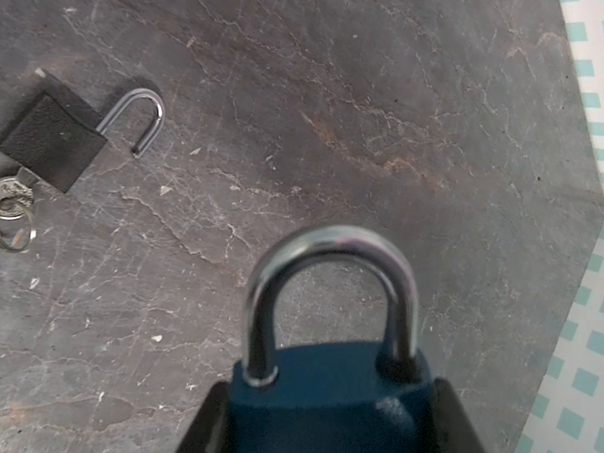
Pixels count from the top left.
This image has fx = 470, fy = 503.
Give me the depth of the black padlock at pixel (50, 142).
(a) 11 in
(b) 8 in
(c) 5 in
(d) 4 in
b

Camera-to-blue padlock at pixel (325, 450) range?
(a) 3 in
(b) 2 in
a

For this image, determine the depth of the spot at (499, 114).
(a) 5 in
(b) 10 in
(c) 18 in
c

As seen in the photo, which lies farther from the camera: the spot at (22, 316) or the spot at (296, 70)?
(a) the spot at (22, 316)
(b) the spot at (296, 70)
b

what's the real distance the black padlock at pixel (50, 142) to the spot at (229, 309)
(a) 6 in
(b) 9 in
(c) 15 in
a

